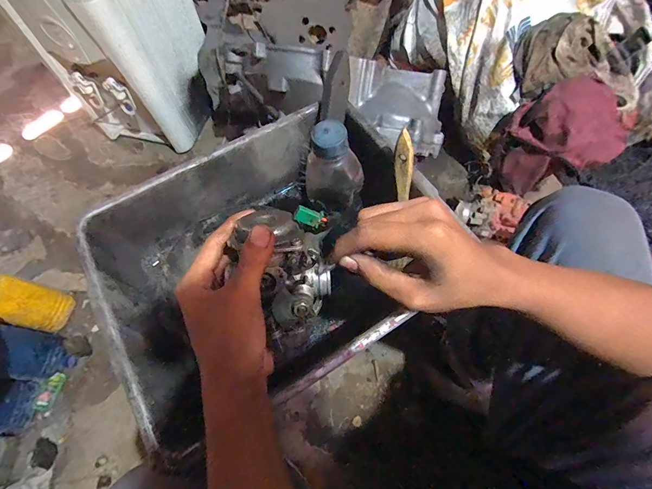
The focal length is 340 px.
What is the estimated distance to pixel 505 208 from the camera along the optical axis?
0.81m

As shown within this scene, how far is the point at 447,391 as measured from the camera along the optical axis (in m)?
0.73

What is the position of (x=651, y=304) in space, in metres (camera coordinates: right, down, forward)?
(0.275, 0.051, 0.284)

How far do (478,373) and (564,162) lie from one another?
0.50 meters

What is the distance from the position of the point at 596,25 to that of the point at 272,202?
0.83 metres

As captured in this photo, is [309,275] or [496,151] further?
[496,151]

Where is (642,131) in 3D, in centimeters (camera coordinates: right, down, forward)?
(90.2, -32.2, 95.7)

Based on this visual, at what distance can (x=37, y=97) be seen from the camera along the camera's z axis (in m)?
1.14

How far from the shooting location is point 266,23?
0.93m

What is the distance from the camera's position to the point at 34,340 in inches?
29.17

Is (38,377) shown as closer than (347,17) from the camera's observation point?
Yes

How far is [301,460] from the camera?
682 mm

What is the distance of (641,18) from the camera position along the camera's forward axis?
0.75 m

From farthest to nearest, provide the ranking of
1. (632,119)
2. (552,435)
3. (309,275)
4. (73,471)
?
(632,119) → (73,471) → (552,435) → (309,275)

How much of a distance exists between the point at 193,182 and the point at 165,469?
31.6 centimetres

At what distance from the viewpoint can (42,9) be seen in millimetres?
678

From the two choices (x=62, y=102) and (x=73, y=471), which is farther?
(x=62, y=102)

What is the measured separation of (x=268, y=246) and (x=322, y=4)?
3.185 ft

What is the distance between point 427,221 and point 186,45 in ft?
3.18

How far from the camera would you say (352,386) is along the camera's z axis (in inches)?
29.98

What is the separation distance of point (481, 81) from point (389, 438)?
860mm

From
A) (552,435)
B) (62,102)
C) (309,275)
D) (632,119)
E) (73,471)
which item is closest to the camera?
(309,275)

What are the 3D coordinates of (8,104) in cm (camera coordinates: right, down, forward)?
(-106.8, -47.1, 112.8)
